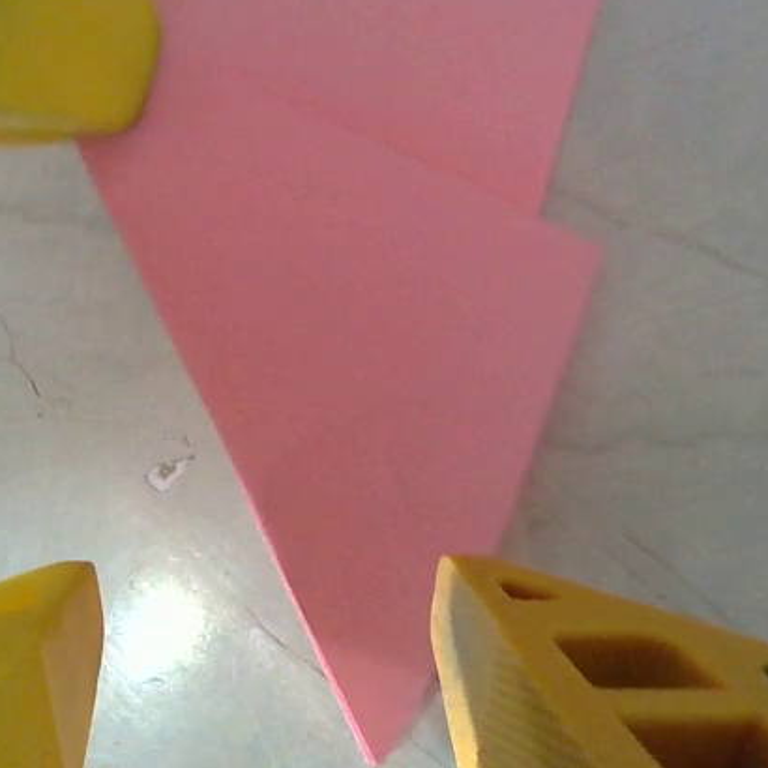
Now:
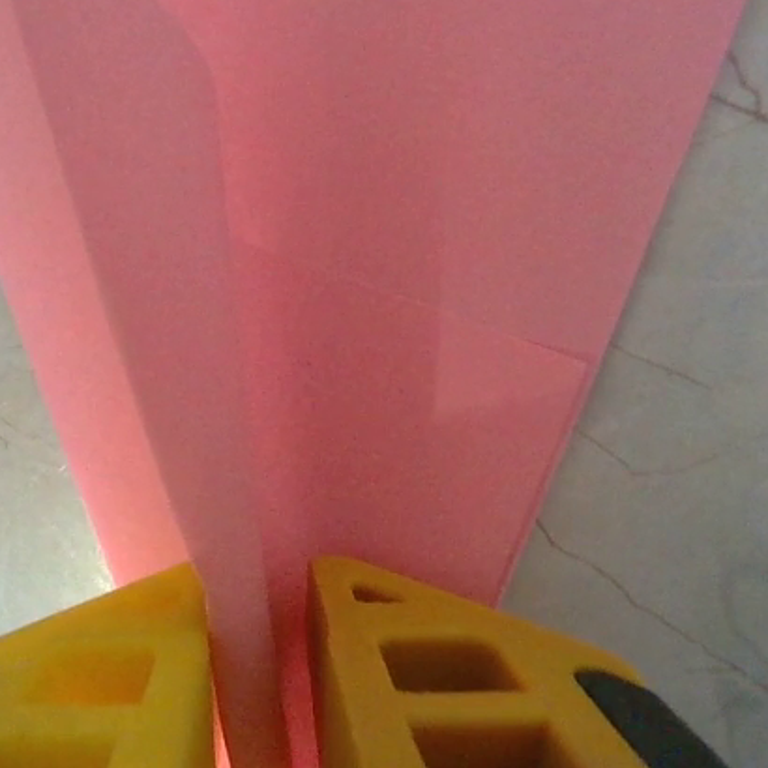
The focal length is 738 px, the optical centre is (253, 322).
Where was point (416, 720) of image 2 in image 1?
on the gripper
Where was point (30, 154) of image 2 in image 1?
[95, 208]
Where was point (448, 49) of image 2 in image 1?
[360, 143]
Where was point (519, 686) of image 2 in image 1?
on the gripper
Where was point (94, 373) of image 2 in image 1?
[136, 350]
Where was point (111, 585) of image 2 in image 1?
[143, 496]
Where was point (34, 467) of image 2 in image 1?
[90, 419]
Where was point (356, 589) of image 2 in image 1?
on the gripper
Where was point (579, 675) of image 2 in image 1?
on the gripper
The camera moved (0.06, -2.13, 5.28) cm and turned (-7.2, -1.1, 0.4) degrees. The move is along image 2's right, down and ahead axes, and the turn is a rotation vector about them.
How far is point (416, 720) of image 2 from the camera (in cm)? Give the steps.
Same point in image 1: it moves with the camera, so can't triangulate
Estimated depth ~ 5.8 cm
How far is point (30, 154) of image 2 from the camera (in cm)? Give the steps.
Same point in image 1: (95, 208)
Lens distortion: small
Corrected for the turn = (95, 208) rotated by (7.2, 1.1, -0.4) degrees = (104, 112)
Parallax in x = 104 - 30 = 74 px
Pixels from centre = 104 - 253 = -149 px
Depth = (focal length * move right - pixels from centre * move ahead) / parallax = (738 * 0.06 - (-149) * 5.28) / 74 = (44.28 - (-786.72)) / 74 = 831 / 74 = 11.2 cm
